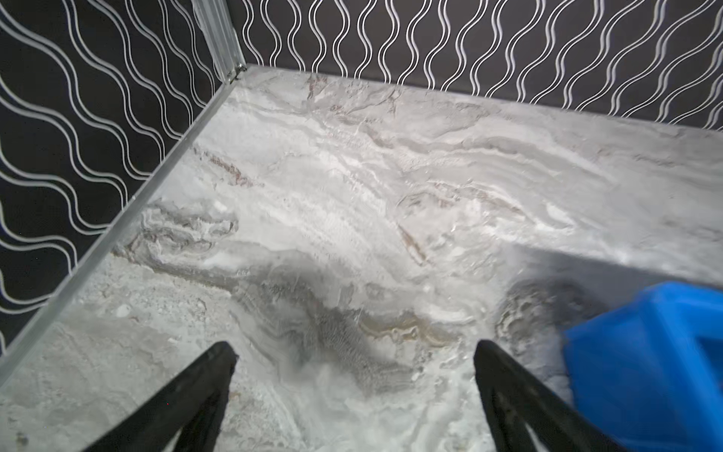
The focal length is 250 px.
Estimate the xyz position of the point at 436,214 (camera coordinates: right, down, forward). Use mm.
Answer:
(93, 3, 289)

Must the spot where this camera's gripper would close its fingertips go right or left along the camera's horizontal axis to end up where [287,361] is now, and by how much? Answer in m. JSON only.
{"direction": "left", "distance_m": 0.053}

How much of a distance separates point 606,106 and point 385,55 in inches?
16.02

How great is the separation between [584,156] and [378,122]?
298mm

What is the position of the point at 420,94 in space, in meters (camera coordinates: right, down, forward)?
(0.110, -0.184, 0.428)

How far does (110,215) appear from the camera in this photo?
1.012ft

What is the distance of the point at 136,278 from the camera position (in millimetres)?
230

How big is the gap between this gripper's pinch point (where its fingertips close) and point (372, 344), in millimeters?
128

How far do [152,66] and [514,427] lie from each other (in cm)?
47.9

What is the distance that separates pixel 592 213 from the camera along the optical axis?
303 millimetres

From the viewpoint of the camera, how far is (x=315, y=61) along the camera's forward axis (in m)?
0.475

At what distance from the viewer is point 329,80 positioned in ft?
1.432

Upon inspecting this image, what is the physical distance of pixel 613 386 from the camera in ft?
0.547

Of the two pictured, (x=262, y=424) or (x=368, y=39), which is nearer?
(x=262, y=424)

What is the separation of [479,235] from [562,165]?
185 millimetres

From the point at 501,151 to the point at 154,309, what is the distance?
16.99 inches

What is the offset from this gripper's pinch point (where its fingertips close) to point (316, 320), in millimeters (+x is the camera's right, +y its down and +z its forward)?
(-33, 37, 124)

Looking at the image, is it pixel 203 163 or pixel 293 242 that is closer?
pixel 293 242

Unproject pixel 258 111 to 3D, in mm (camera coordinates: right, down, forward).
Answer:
(-145, -139, 377)

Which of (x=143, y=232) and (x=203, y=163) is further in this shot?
(x=203, y=163)

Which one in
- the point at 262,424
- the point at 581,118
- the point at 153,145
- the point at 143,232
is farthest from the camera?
the point at 581,118

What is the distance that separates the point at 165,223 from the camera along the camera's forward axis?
26.3cm

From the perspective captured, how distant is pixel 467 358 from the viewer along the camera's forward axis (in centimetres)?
20.8

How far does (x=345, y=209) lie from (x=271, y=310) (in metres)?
0.122

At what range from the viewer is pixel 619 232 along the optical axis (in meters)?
0.288

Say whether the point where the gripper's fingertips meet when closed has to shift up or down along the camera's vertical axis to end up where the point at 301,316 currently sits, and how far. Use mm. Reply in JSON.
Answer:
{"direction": "down", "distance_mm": 34}

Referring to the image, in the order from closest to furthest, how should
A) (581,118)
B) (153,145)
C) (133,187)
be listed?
(133,187), (153,145), (581,118)
